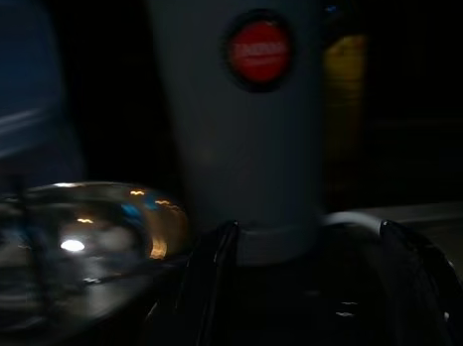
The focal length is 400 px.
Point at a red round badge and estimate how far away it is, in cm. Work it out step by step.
Pixel: (259, 51)
Edge pixels: (259, 11), (259, 90)
Apparent size = 90 - 11 = 79 px
Real size ~ 4.6 cm
Distance from the camera = focal length * real size / apparent size = 400 * 4.6 / 79 = 23.3 cm
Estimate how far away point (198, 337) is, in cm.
6.6
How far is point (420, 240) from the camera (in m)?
0.09
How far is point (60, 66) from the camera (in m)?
0.34
